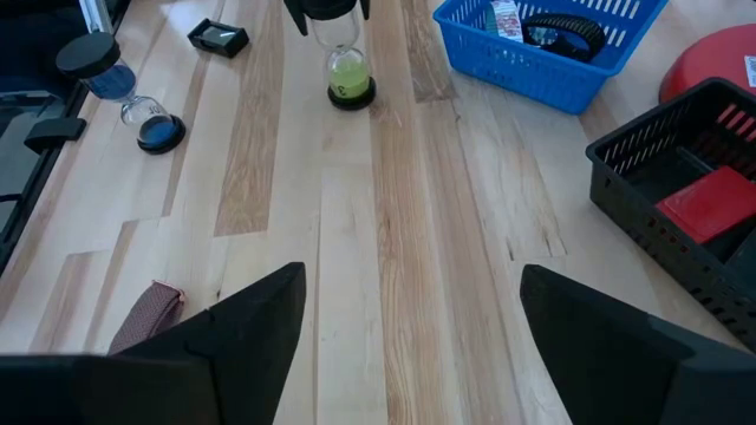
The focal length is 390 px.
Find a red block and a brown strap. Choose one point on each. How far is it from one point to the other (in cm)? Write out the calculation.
Red block: pixel (706, 207), depth ≈ 24.6 cm
Brown strap: pixel (154, 316), depth ≈ 25.6 cm
Offset across the image ≈ 37.0 cm
Depth offset = 25.6 - 24.6 = 1.0 cm
Total distance = sqrt(offset across the image^2 + depth offset^2) = sqrt(37.0^2 + 1.0^2) = 37.0 cm
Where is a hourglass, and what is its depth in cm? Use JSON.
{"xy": [88, 60], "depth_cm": 28.6}
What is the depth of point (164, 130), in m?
0.364
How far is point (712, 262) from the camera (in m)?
0.198
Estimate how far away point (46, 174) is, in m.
0.375
